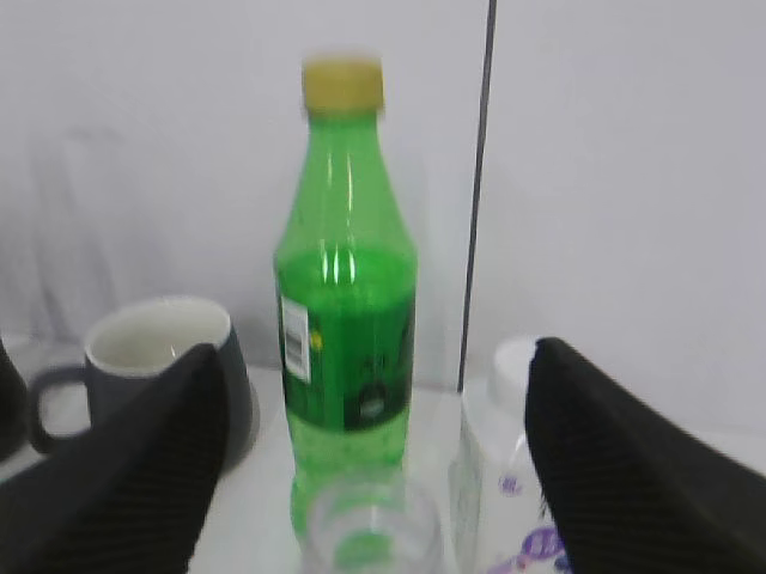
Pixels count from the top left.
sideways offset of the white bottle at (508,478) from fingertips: right: 2 inches
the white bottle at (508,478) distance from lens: 10 inches
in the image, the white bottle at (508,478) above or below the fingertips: below
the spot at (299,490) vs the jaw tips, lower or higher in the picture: lower
